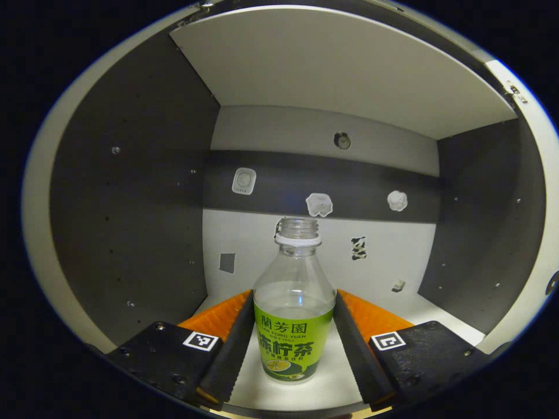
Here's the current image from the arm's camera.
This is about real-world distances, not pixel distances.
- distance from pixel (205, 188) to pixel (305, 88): 23.8 centimetres
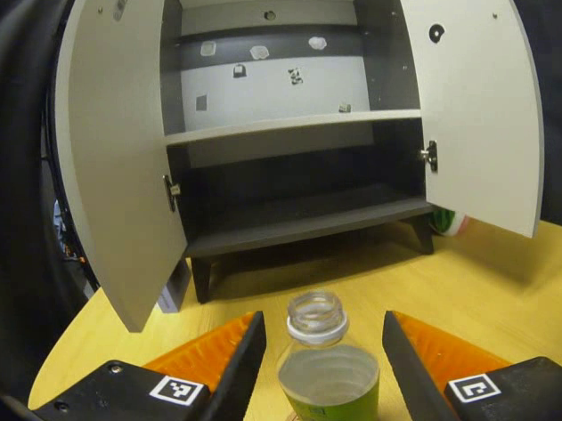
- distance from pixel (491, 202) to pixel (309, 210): 34.3 centimetres
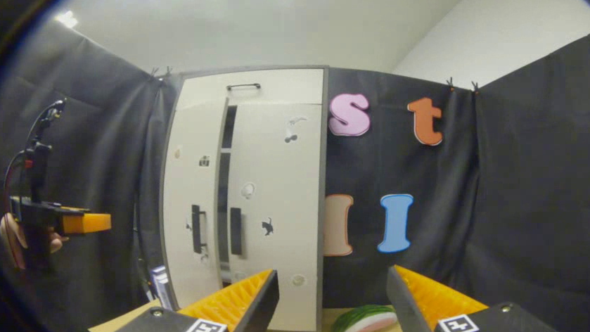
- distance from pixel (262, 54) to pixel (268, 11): 70.9 centimetres
